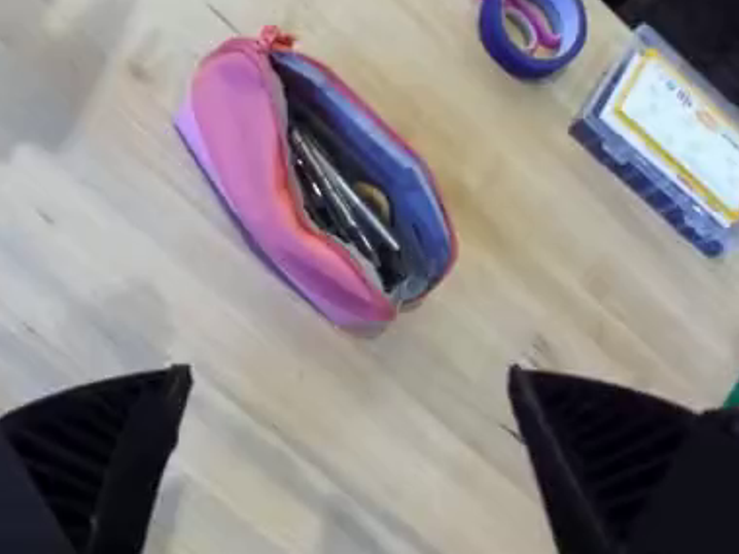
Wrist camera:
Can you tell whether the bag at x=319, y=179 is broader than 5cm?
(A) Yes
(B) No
A
